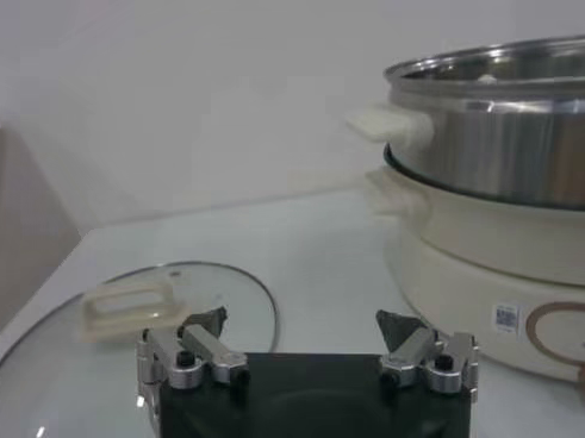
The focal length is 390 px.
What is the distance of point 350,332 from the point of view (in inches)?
15.05

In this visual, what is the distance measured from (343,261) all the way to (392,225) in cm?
11.0

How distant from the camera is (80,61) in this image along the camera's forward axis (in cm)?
58.6

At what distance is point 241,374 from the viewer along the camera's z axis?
149 millimetres

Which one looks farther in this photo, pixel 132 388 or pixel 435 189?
pixel 132 388

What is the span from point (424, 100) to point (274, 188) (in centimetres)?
43.0

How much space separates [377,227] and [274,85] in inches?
10.72

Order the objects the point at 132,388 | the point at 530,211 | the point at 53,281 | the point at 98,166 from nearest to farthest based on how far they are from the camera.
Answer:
the point at 530,211, the point at 132,388, the point at 53,281, the point at 98,166

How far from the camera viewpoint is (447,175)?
0.28 meters

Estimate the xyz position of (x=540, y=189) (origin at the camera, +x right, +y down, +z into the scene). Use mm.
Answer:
(151, -18, 239)

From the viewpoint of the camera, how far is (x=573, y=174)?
226mm

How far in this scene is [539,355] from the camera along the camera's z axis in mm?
289

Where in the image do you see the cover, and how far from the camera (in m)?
(126, 344), 0.406 m

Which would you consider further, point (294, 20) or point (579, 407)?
point (294, 20)

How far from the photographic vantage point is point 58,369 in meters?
0.39

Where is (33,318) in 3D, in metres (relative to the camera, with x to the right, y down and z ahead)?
(-0.316, 0.122, 0.471)

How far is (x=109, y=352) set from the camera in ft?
1.31

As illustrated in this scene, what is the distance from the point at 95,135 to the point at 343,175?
41.8 cm
